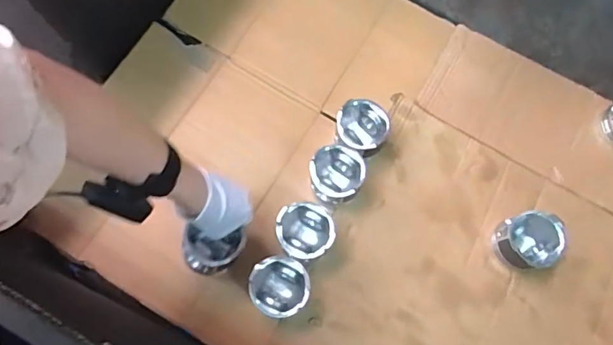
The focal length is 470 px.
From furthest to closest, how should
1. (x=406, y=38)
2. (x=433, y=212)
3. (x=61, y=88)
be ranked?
1. (x=406, y=38)
2. (x=433, y=212)
3. (x=61, y=88)

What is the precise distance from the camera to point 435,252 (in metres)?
0.75

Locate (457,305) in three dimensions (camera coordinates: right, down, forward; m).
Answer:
(0.232, 0.205, 0.725)

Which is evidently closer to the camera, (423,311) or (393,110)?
(423,311)

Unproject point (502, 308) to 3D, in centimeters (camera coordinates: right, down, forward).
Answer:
(30.1, 20.9, 72.5)

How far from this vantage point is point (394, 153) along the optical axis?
784mm

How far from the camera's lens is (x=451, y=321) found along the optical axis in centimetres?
71.9

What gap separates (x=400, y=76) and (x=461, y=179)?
21.0 cm

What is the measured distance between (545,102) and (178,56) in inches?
25.50

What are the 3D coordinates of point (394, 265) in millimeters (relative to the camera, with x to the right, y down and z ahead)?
(138, 145, 742)

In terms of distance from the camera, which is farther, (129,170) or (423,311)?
(423,311)

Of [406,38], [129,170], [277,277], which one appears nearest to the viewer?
[129,170]

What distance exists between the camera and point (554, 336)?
0.71 metres

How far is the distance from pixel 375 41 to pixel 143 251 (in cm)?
54.8

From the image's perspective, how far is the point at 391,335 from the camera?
0.71 m

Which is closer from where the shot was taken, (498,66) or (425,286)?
(425,286)

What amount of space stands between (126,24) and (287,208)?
48.4 cm

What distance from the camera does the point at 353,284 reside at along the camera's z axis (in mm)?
730

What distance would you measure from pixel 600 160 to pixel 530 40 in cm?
23.5

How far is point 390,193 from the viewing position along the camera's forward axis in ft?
2.51

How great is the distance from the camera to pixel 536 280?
742 mm

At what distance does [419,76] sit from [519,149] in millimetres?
211

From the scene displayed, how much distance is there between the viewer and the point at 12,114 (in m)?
0.27
